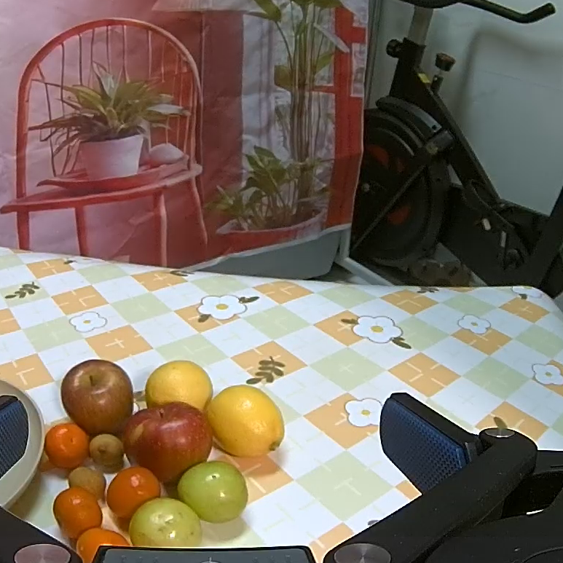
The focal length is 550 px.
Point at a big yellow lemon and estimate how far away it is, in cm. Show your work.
Pixel: (247, 421)
Edges: (232, 386), (259, 455)
Apparent size = sqrt((259 - 232)^2 + (455 - 386)^2) = 74 px
True size ≈ 5.9 cm
Distance from the camera = focal length * true size / apparent size = 550 * 5.9 / 74 = 43.9 cm
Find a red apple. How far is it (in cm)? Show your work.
Pixel: (170, 437)
Edges: (132, 461), (203, 415)
Apparent size = sqrt((203 - 132)^2 + (461 - 415)^2) = 85 px
True size ≈ 6.3 cm
Distance from the camera = focal length * true size / apparent size = 550 * 6.3 / 85 = 40.8 cm
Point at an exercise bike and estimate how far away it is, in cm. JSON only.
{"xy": [429, 194], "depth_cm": 137.9}
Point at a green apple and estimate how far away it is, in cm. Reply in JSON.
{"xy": [214, 489], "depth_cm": 34.9}
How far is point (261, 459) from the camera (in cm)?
42.1
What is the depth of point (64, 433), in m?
0.407
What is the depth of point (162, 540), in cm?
31.1
